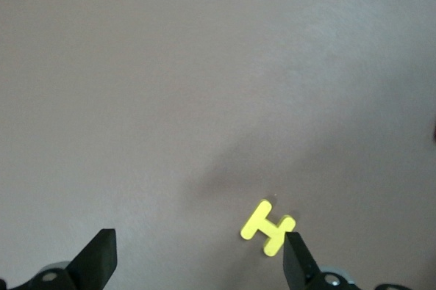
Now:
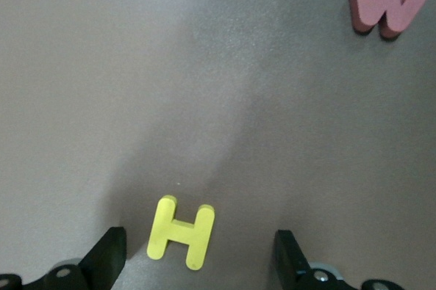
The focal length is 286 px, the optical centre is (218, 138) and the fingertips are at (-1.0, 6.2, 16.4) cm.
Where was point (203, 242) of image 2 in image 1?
[281, 240]
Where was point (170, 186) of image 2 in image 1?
[269, 193]
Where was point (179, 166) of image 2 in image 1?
[277, 181]
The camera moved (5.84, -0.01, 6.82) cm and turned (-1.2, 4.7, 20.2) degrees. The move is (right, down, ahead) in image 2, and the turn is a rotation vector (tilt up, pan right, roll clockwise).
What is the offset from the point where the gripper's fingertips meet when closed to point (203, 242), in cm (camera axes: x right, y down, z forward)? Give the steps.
Same point in image 1: (281, 240)
Lens distortion: small
Without the rotation = (281, 240) rotated by (1.2, -4.7, -20.2) degrees = (286, 208)
Parallax in x = 286 - 203 = 83 px
Pixels from centre = 286 - 218 = 68 px
Depth = (focal length * move right - pixels from centre * move ahead) / parallax = (286 * 5.84 - 68 * 6.82) / 83 = (1670.24 - 463.76) / 83 = 1206.48 / 83 = 14.5 cm
Right of the camera = (x - centre x) * depth / focal length = (203 - 218) * 14.5 / 286 = -0.8 cm
Down from the camera = (y - centre y) * depth / focal length = (242 - 138) * 14.5 / 286 = 5.3 cm
From the fingertips = (right, down, depth) - fingertips = (-0.8, 5.3, 14.5) - (-1.0, 6.2, 16.4) = (0.2, -0.9, -1.9) cm
Between the fingers? yes
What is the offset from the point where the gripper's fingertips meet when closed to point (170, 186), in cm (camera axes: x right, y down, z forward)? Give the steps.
Same point in image 1: (269, 193)
Lens distortion: small
Without the rotation = (269, 193) rotated by (1.2, -4.7, -20.2) degrees = (260, 170)
Parallax in x = 260 - 170 = 90 px
Pixels from centre = 260 - 218 = 42 px
Depth = (focal length * move right - pixels from centre * move ahead) / parallax = (286 * 5.84 - 42 * 6.82) / 90 = (1670.24 - 286.44) / 90 = 1383.8 / 90 = 15.4 cm
Right of the camera = (x - centre x) * depth / focal length = (170 - 218) * 15.4 / 286 = -2.6 cm
Down from the camera = (y - centre y) * depth / focal length = (186 - 138) * 15.4 / 286 = 2.6 cm
From the fingertips = (right, down, depth) - fingertips = (-2.6, 2.6, 15.4) - (-1.0, 6.2, 16.4) = (-1.6, -3.6, -1.0) cm
Between the fingers? no
